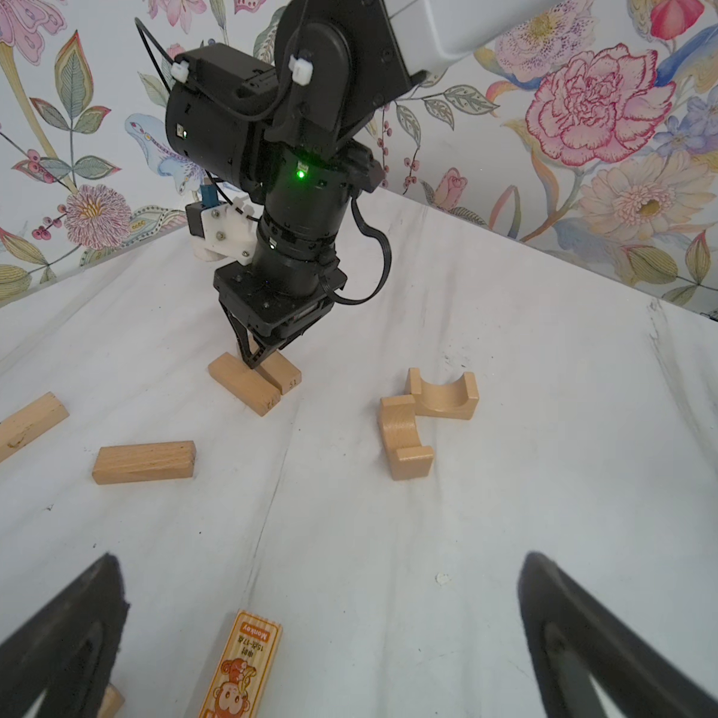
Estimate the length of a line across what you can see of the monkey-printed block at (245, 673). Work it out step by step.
True size ≈ 2.9 cm
Opposite edges: (219, 663), (265, 681)
Size in the image = √((265 − 219)² + (681 − 663)²) = 49 px
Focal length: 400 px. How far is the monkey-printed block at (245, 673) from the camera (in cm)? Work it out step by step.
Depth = focal length × true size ÷ size in the image = 400 × 2.9 ÷ 49 = 23.7 cm
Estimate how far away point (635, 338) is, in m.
0.449
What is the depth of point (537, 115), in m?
0.567
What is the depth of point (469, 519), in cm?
31.0
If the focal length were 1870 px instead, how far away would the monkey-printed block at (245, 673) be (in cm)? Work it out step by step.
Depth = focal length × true size ÷ size in the image = 1870 × 2.9 ÷ 49 = 110.7 cm
